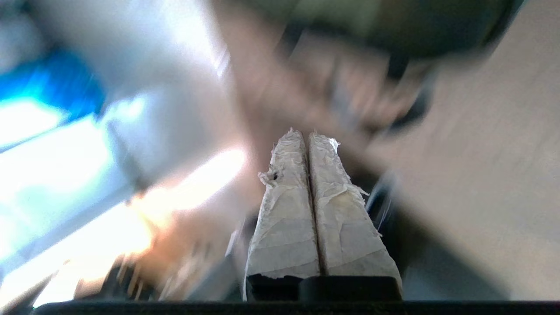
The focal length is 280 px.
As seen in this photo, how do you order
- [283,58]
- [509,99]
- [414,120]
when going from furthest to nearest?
[283,58] > [414,120] > [509,99]

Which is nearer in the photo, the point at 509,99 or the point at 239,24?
the point at 509,99

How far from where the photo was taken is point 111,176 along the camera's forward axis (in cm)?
210.9

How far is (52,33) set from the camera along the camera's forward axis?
1489 millimetres

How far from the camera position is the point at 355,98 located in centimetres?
47.8

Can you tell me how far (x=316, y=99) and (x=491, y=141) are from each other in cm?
28.3

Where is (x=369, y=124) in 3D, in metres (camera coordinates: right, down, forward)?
(0.150, -0.059, 0.486)

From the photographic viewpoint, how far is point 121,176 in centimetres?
214.2

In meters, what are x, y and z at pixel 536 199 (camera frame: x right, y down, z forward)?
(0.330, 0.052, 0.365)

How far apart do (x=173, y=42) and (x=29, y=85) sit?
1.23m

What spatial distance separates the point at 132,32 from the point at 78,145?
1355mm

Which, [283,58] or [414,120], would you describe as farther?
[283,58]

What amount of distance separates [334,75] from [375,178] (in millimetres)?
204

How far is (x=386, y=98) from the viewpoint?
0.44 meters

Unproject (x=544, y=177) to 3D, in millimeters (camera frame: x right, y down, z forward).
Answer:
(323, 23, 347)

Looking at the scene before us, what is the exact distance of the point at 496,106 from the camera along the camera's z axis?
344 millimetres

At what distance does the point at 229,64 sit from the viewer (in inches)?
26.26

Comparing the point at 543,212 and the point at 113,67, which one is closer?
the point at 543,212

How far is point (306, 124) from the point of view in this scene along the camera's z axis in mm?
592

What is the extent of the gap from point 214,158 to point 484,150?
2.607ft

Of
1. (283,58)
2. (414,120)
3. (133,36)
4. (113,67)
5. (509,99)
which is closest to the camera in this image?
(509,99)

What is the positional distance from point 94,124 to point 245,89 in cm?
173.4

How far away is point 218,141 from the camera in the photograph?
89.9cm
